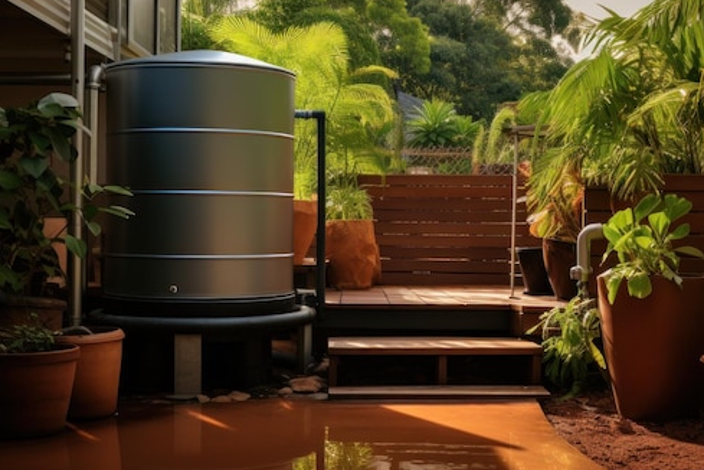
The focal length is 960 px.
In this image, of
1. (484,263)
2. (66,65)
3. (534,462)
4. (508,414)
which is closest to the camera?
(534,462)

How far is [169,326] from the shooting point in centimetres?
510

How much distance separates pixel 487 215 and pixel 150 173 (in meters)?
4.04

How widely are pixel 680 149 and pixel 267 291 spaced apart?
2.50 m

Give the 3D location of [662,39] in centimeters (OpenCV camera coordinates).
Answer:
(186, -116, 570)

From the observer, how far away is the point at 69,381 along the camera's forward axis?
432 cm

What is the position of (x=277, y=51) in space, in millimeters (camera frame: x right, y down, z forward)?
(-673, -1651, 8663)

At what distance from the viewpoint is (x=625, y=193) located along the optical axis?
16.7 feet

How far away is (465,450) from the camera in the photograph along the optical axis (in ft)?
13.2

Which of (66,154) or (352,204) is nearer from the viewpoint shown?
(66,154)

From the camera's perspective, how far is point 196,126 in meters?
5.18

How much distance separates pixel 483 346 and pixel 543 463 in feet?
5.45

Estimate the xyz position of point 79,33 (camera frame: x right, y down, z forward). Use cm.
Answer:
(-153, -113, 543)

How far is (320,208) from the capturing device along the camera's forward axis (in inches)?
229

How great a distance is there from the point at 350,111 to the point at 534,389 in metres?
4.03

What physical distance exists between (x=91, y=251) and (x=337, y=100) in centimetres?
309

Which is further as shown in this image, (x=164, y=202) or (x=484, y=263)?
(x=484, y=263)

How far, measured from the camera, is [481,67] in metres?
31.9

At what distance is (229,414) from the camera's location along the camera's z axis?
15.7 feet

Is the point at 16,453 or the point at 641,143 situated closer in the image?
the point at 16,453

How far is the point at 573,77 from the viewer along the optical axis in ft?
18.4

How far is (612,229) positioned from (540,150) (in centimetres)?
360

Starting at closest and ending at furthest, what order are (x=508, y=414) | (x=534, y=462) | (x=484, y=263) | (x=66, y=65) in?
(x=534, y=462), (x=508, y=414), (x=66, y=65), (x=484, y=263)
